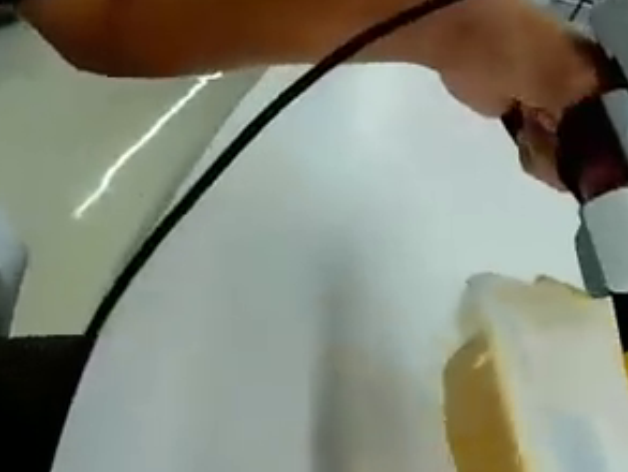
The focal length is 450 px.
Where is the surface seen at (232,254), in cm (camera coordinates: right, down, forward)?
(-4.8, 0.9, 26.4)

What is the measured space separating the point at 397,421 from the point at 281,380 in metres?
0.058

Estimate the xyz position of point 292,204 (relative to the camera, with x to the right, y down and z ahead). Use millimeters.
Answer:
(-16, -22, 322)

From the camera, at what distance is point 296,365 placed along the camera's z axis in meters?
0.210

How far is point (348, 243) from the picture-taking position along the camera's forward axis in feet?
0.991

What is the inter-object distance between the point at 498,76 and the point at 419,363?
15.1 centimetres

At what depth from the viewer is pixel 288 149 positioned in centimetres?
39.5

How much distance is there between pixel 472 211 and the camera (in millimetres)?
399

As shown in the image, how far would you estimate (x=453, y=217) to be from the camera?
1.241 ft

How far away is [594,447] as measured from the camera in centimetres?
20.4

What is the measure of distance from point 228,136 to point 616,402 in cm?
36.7

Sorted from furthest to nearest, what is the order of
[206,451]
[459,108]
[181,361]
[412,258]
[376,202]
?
[459,108] > [376,202] > [412,258] > [181,361] > [206,451]

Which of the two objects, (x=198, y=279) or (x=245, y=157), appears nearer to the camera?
(x=198, y=279)

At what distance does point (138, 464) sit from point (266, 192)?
0.214 metres

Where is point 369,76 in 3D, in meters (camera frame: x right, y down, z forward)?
(0.075, -0.256, 0.689)

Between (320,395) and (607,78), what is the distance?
18.0cm

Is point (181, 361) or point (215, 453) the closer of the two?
point (215, 453)

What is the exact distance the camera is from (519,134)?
0.183 meters

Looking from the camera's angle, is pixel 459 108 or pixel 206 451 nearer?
pixel 206 451

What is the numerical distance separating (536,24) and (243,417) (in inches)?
7.81

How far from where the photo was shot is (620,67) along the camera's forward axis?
128 millimetres

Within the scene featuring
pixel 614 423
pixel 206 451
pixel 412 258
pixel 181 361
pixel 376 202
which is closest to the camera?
pixel 206 451

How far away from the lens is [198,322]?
216mm
